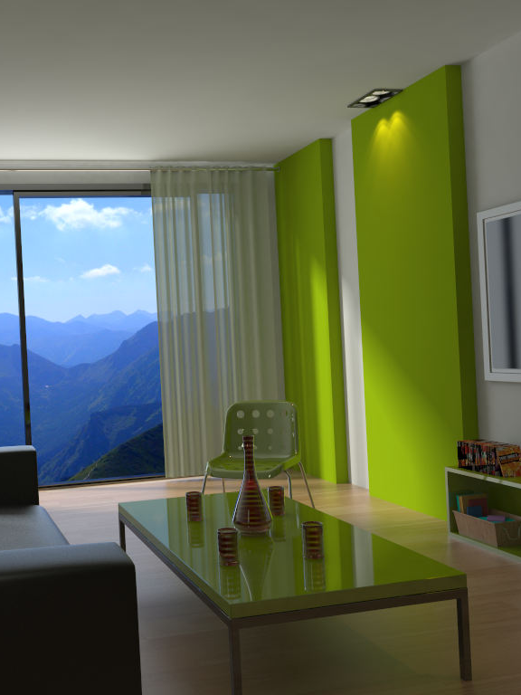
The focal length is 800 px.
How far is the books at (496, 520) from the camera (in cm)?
417.6
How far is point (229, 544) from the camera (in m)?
2.814
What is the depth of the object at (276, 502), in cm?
361.3
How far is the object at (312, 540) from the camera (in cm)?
288.6
